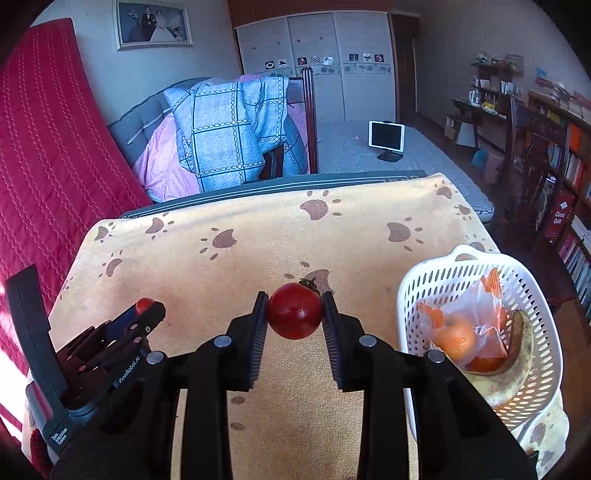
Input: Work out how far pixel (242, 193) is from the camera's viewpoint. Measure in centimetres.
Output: 43 cm
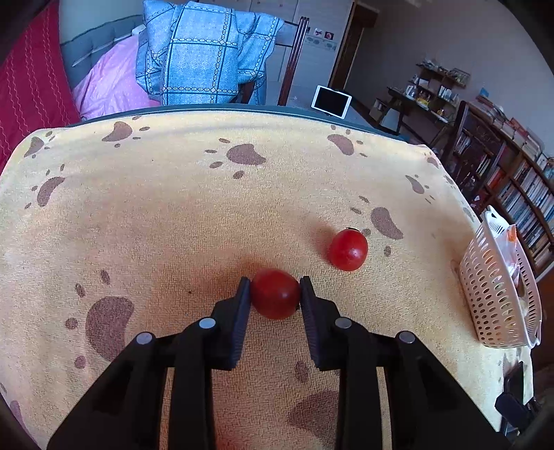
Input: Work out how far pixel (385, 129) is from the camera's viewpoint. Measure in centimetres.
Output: 272 cm
